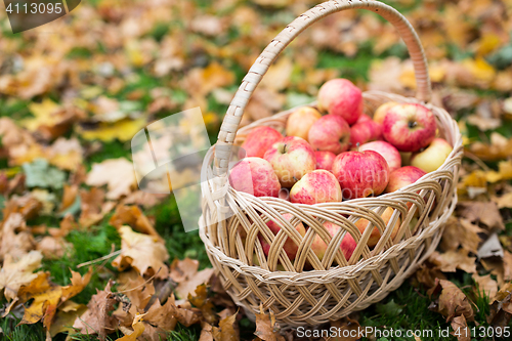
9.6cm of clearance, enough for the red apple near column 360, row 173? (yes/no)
yes
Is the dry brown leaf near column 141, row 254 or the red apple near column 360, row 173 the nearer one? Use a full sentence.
Of the dry brown leaf near column 141, row 254 and the red apple near column 360, row 173, the one in front from the camera's view is the red apple.
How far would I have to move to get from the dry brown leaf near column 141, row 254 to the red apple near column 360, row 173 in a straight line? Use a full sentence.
The distance separating the dry brown leaf near column 141, row 254 and the red apple near column 360, row 173 is roughly 30.2cm.
